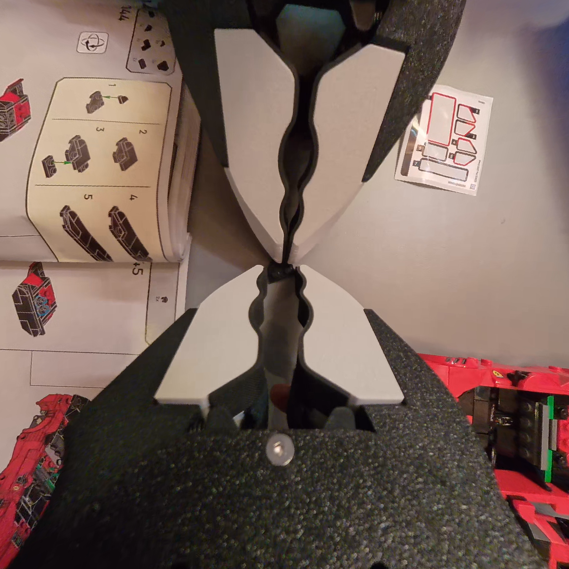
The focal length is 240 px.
Not the pixel distance, the real one: how far is the surface at (323, 106) from the surface at (262, 201)? In cm, please. Leave out the unit.
4.2
When you look at this picture and think about how far things are from the camera, which would you say is nearer, the surface at (323, 106) or the surface at (169, 114)?
surface at (323, 106)
What's the distance to the surface at (282, 262) from the camera position? In cm, please. Leave out the unit.
14.0
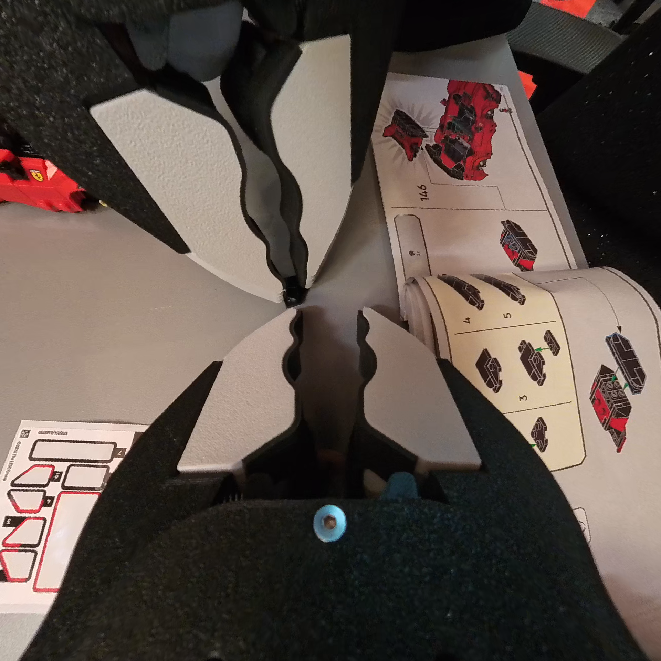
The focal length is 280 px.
Not the pixel distance, the real one: how far is the surface at (315, 343) from the surface at (268, 48)? In cm, please. Leave out the unit.
11.0
When you look at this picture and think about how far things are from the camera, which would you say is nearer, the surface at (578, 239) or the surface at (110, 302)?
surface at (110, 302)
What's the distance to the surface at (268, 48) from the camera position? In cm, please. Leave out the unit.
7.5
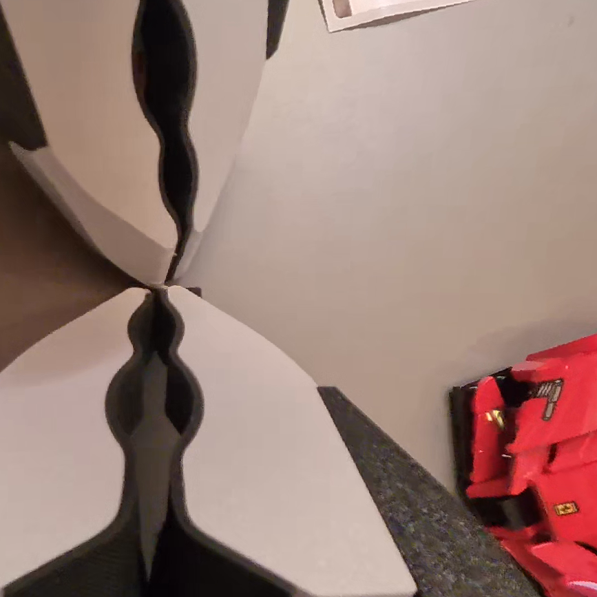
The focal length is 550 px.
Not the pixel distance, the real one: how far is the surface at (11, 177) from the surface at (264, 393)? In cm, please. Leave out the unit.
9.8
When you look at this picture and think about how far things are from the camera, which would you say is nearer, the surface at (380, 492) or the surface at (500, 340)?
surface at (380, 492)
What's the distance to the surface at (11, 177) from the camera position? In cm, please. Leave out the unit.
14.0
